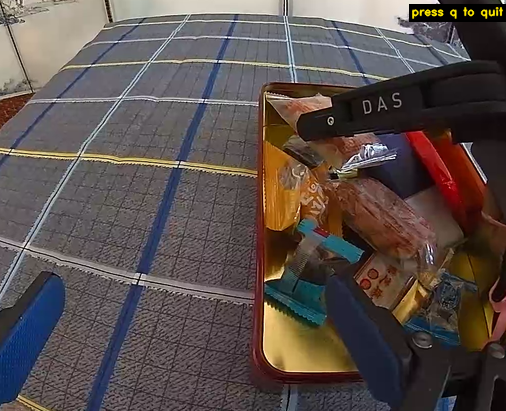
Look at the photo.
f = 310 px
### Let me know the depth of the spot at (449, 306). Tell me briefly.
Somewhere near 6.3 inches.

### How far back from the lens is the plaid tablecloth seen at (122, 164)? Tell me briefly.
Approximately 10.2 inches.

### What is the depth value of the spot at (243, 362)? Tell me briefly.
It's roughly 6.4 inches from the lens.

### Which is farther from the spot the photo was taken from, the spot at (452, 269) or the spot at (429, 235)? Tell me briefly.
The spot at (452, 269) is more distant.

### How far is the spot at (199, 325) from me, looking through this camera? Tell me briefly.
Maybe 6.9 inches.

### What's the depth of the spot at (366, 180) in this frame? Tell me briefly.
Looks like 8.3 inches.

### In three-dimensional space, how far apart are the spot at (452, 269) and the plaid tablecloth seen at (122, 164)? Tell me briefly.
11.6 inches

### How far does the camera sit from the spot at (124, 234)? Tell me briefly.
The depth is 8.3 inches.

